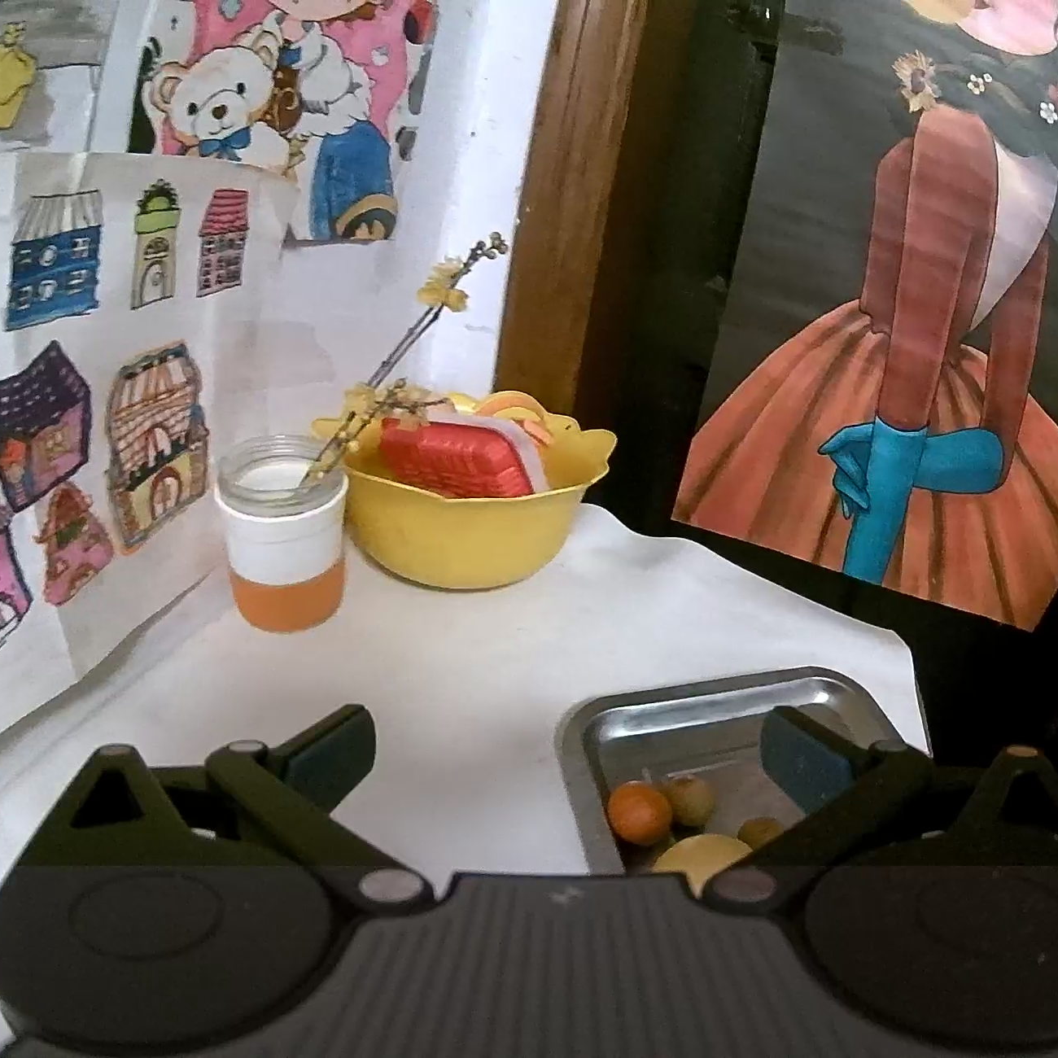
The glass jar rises 10.4 cm from the table.
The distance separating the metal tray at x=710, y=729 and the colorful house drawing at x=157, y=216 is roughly 41.7 cm.
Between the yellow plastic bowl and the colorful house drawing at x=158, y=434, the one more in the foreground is the colorful house drawing.
